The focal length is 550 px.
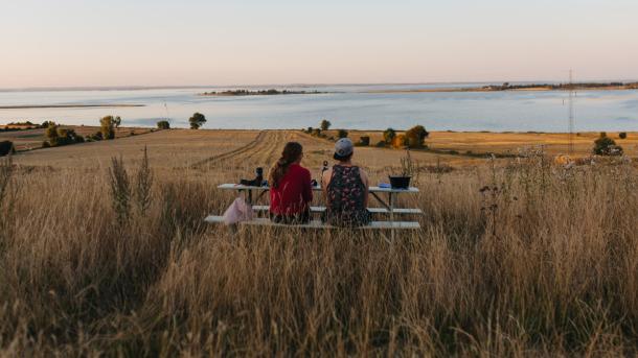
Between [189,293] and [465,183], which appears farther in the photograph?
[465,183]

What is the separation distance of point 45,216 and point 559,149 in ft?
210

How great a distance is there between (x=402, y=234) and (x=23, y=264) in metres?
3.41

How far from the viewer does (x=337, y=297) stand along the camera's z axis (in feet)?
12.3

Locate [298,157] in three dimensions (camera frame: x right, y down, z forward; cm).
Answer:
(-21, -23, 575)

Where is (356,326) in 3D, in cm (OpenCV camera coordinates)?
(23, 93, 346)

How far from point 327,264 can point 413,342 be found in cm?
107

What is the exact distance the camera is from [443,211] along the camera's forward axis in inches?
269

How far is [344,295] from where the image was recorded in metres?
3.79

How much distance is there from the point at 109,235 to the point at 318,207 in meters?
2.68

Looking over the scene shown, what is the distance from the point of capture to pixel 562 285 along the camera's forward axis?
3850 mm

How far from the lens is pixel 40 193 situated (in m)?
6.55

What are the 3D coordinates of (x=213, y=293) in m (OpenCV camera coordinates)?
(-0.70, 0.76, 3.63)

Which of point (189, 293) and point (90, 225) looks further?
point (90, 225)

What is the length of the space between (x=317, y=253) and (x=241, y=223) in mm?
938

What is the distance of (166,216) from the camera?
6.07 m

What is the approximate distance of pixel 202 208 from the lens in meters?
6.96

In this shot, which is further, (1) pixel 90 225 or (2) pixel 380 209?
(2) pixel 380 209

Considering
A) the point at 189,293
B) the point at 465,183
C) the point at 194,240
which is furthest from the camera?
the point at 465,183

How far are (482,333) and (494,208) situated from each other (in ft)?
7.41

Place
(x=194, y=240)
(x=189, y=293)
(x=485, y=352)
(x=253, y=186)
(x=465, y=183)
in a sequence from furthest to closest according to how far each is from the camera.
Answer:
(x=465, y=183) → (x=253, y=186) → (x=194, y=240) → (x=189, y=293) → (x=485, y=352)

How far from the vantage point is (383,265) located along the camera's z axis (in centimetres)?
430

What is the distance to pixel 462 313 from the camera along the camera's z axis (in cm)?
359
